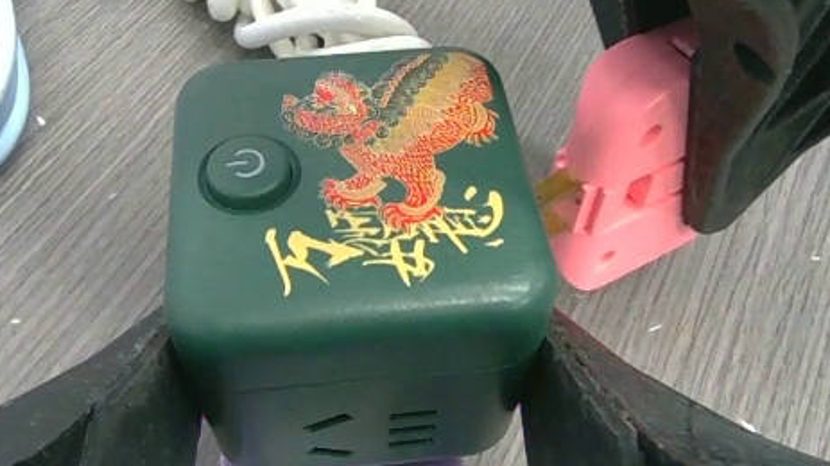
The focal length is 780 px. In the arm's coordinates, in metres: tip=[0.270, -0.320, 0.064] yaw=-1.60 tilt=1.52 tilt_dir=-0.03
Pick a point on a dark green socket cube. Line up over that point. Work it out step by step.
Dark green socket cube: pixel (361, 284)
Spot straight below the gripper: (361, 319)
Offset right in the picture ≈ 0.000 m
Offset up in the picture ≈ -0.018 m (measured parallel to the ground, though from here the point appears above the landing spot)
Picture right, in the arm's axes = (cos(yaw), sin(yaw)) = (cos(-1.60), sin(-1.60)) = (-0.029, -1.000)
Picture up, in the arm's axes = (-sin(yaw), cos(yaw)) = (1.000, -0.029)
Move = offset right · picture right + offset up · picture up = 0.000 · (-0.029, -1.000) + (-0.018) · (1.000, -0.029) = (-0.018, 0.001) m
Goal = tip + move = (0.270, -0.320) + (-0.018, 0.001) = (0.252, -0.319) m
Length of the move = √((-0.018)² + 0.001²) = 0.018 m
Lined up before the move (within 0.02 m)? 0.018 < 0.02, so yes
